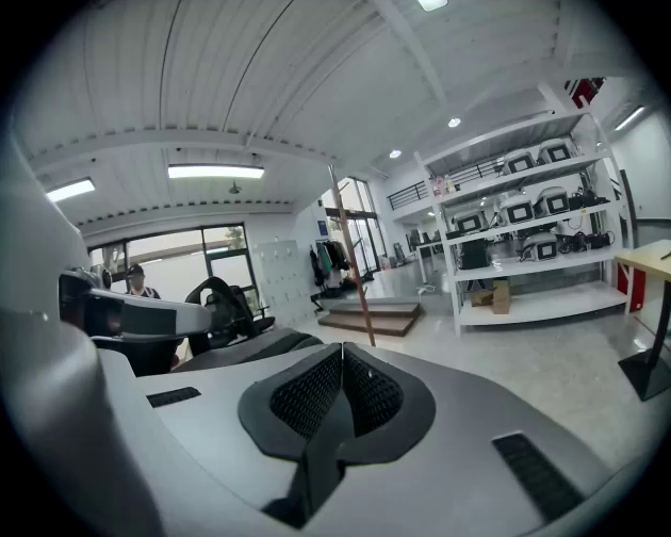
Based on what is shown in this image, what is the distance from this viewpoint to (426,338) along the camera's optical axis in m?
1.558

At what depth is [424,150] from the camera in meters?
5.376

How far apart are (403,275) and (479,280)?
2.619m

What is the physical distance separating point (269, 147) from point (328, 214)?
139.78 inches

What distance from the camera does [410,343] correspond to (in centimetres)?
156.8

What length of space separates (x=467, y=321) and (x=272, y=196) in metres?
3.924

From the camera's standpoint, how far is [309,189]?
10.815 feet

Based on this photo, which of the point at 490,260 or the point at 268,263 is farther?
the point at 268,263

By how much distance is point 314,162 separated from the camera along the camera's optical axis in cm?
220.9

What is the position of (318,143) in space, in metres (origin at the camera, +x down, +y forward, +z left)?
(-1.824, 1.988, 0.253)

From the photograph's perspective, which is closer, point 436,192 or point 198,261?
point 436,192

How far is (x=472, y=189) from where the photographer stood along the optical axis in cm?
104.5

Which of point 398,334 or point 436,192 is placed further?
point 398,334

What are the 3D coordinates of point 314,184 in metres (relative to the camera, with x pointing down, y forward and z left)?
(-1.765, 3.153, 0.446)

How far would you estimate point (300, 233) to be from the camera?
13.417 feet

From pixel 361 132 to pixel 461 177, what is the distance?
5148 mm

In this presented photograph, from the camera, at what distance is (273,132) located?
1.560 meters
